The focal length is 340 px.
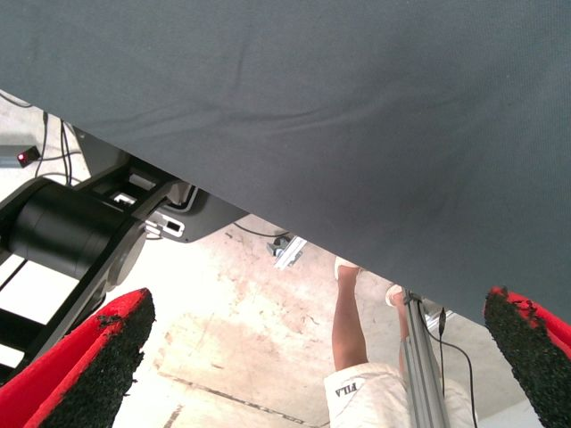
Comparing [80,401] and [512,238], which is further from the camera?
[512,238]

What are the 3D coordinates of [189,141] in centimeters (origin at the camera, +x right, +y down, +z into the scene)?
(-7.0, -4.7, 23.7)

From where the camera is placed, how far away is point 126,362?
0.080m

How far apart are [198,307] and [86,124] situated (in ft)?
5.434

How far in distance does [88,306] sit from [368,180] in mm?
428

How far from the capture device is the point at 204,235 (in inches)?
41.89

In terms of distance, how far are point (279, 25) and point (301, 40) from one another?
0.014 metres

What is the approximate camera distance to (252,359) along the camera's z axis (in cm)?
197.2

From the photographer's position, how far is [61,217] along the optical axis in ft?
1.613

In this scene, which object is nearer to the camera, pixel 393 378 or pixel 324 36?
pixel 324 36

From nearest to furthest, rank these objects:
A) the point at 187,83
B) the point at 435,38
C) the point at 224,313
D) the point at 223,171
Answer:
the point at 435,38, the point at 187,83, the point at 223,171, the point at 224,313

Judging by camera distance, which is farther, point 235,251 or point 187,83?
point 235,251

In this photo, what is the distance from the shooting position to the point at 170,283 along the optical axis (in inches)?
66.06

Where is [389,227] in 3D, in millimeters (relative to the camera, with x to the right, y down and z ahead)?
(74, 14, 259)

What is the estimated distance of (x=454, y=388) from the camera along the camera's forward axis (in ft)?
2.997

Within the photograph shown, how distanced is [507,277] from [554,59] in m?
0.163

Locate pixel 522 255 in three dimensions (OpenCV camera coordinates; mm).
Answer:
(174, 35, 255)

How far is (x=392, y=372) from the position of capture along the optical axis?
0.909 meters

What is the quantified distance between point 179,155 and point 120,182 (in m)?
0.600

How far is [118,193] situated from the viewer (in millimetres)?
765

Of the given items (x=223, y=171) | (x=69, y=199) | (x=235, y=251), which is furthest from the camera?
(x=235, y=251)

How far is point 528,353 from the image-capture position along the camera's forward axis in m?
0.076

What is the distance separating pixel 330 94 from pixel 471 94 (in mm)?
82
